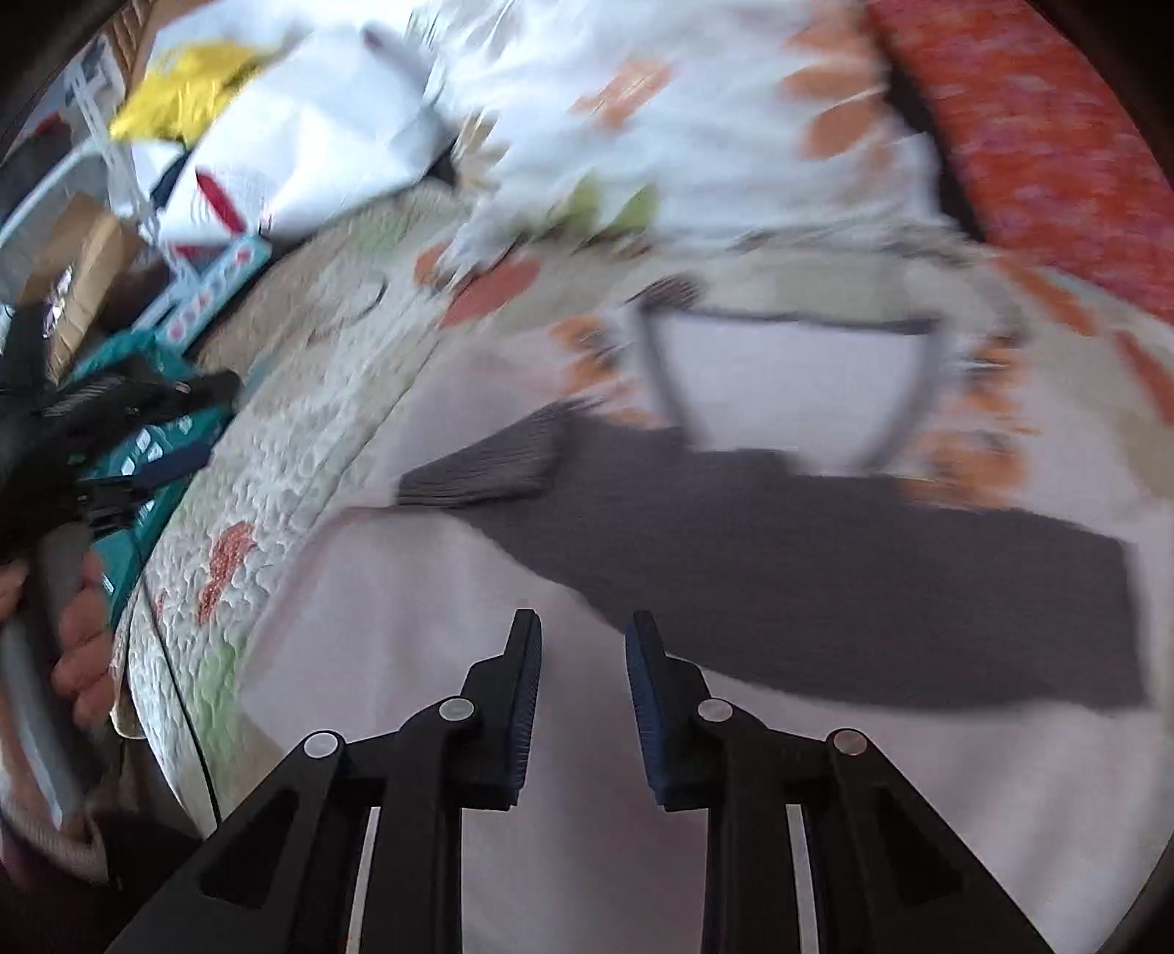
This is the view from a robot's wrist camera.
What does the ribbed cuff measure lengthwise? (in inches)

3.1in.

In terms of depth, which comes first from the camera: the ribbed cuff or the dark grey garment?

The dark grey garment.

